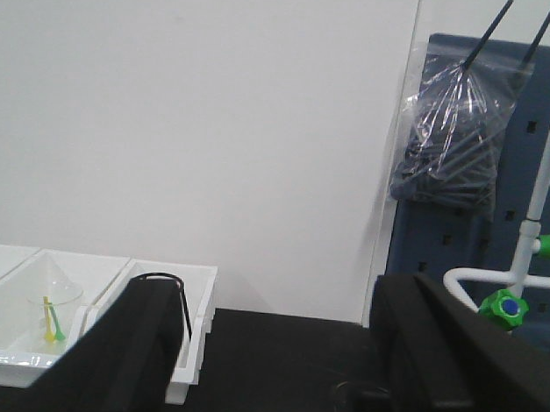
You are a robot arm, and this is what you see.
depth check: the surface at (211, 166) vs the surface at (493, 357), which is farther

surface at (211, 166)

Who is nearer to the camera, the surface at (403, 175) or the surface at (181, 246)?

surface at (403, 175)

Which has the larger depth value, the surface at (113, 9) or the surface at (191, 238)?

surface at (191, 238)

